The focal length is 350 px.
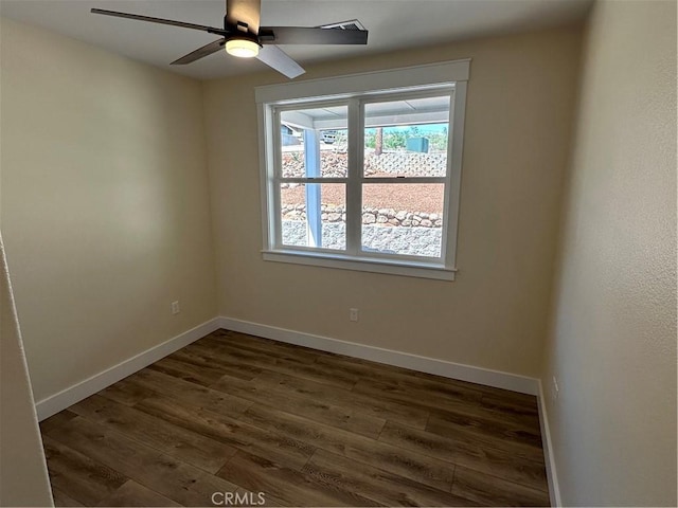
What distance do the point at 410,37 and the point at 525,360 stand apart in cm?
244

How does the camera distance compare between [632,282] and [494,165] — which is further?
[494,165]

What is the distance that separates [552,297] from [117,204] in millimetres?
3253

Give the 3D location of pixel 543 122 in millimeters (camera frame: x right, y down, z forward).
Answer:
(1337, -861, 2266)

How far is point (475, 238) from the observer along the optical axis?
2588mm

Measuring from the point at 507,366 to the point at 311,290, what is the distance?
5.73ft

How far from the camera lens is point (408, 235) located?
2.88m

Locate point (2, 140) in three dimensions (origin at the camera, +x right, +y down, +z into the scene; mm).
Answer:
(-1971, -667, 2035)

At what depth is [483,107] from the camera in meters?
2.41

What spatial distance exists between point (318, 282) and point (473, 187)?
1.55m

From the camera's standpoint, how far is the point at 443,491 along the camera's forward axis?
5.86 ft

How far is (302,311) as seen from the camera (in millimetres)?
3357

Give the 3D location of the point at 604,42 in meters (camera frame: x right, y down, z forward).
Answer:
(1.20, -0.95, 1.57)

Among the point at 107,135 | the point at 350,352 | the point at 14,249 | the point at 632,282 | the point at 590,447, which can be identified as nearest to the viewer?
the point at 632,282

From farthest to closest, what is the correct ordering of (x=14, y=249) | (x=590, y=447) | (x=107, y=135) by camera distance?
(x=107, y=135)
(x=14, y=249)
(x=590, y=447)

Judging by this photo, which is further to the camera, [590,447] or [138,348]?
[138,348]

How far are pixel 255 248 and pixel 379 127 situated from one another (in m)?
1.63

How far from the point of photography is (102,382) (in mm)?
2684

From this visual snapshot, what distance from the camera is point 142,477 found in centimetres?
186

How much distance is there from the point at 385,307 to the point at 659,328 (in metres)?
2.21

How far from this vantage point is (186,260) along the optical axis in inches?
133

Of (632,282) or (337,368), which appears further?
(337,368)

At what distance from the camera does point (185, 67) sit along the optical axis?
9.56ft
